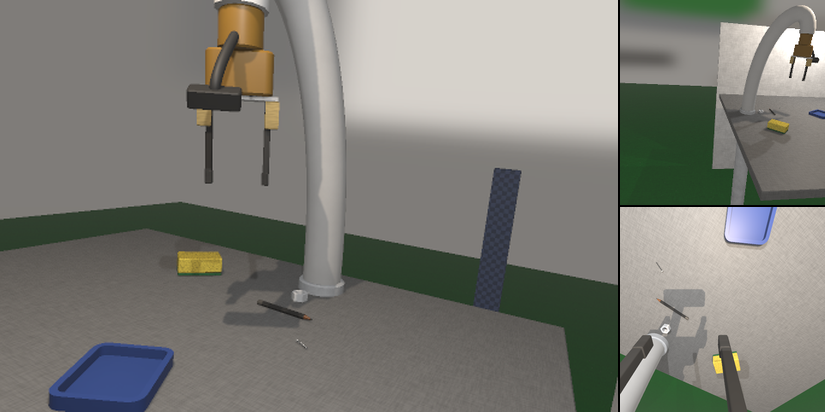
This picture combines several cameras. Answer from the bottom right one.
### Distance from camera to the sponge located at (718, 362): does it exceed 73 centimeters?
no

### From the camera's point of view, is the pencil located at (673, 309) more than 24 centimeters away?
yes

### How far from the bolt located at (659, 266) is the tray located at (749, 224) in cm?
23.1 centimeters

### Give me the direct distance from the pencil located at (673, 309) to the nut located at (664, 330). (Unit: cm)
8.4 centimeters

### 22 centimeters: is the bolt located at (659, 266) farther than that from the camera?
yes

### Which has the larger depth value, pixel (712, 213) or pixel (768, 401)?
pixel (768, 401)

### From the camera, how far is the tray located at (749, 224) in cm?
26.0 centimeters

